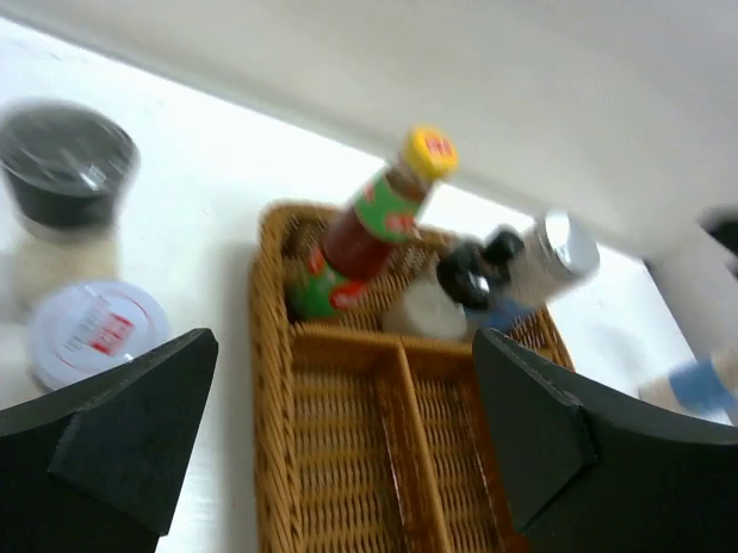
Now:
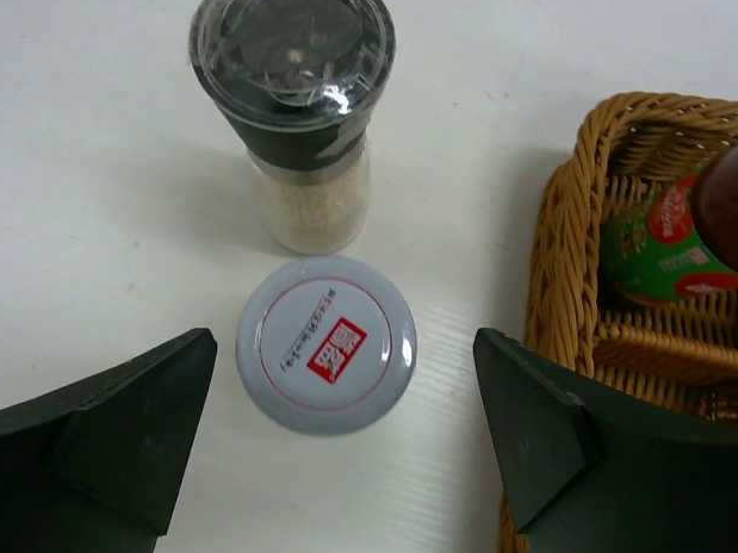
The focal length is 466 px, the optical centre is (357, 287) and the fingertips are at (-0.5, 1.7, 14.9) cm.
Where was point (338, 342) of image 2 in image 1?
[112, 330]
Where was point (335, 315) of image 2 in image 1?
[108, 313]
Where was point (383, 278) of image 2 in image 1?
[140, 292]
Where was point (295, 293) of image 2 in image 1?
[72, 304]
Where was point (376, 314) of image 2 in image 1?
[138, 312]
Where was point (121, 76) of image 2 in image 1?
out of view
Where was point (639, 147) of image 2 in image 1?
[300, 235]
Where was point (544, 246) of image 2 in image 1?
[253, 298]
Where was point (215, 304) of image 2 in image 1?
out of view
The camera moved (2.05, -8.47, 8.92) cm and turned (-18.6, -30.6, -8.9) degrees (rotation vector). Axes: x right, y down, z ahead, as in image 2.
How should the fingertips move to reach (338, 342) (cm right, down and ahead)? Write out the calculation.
Match in image 1: (112, 330)
Lens distortion: small
Corrected for the turn = (112, 330) rotated by (18.6, 30.6, 8.9) degrees = (387, 161)
Parallax in y = 161 − 342 = -181 px
Pixels from centre = 161 − 287 = -126 px
Depth = (focal length × move down − pixels from centre × move ahead) ÷ parallax = (466 × (-8.47) − (-126) × 8.92) ÷ (-181) = (-3947.02 − (-1123.92)) ÷ (-181) = -2823.1 ÷ (-181) = 15.6 cm
Right of the camera = (x − centre x) × depth ÷ focal length = (338 − 357) × 15.6 ÷ 466 = -0.6 cm
Down from the camera = (y − centre y) × depth ÷ focal length = (342 − 287) × 15.6 ÷ 466 = 1.8 cm
From the fingertips = (right, down, depth) − fingertips = (-0.6, 1.8, 15.6) − (-0.5, 1.7, 14.9) = (-0.1, 0.1, 0.7) cm
Is that point where the fingertips would close? yes
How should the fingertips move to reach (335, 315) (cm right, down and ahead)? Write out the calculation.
Match in image 1: (108, 313)
Lens distortion: small
Corrected for the turn = (108, 313) rotated by (18.6, 30.6, 8.9) degrees = (385, 144)
Parallax in y = 144 − 315 = -171 px
Pixels from centre = 144 − 287 = -143 px
Depth = (focal length × move down − pixels from centre × move ahead) ÷ parallax = (466 × (-8.47) − (-143) × 8.92) ÷ (-171) = (-3947.02 − (-1275.56)) ÷ (-171) = -2671.46 ÷ (-171) = 15.6 cm
Right of the camera = (x − centre x) × depth ÷ focal length = (335 − 357) × 15.6 ÷ 466 = -0.7 cm
Down from the camera = (y − centre y) × depth ÷ focal length = (315 − 287) × 15.6 ÷ 466 = 0.9 cm
From the fingertips = (right, down, depth) − fingertips = (-0.7, 0.9, 15.6) − (-0.5, 1.7, 14.9) = (-0.2, -0.8, 0.7) cm
Is that point where the fingertips would close? maybe
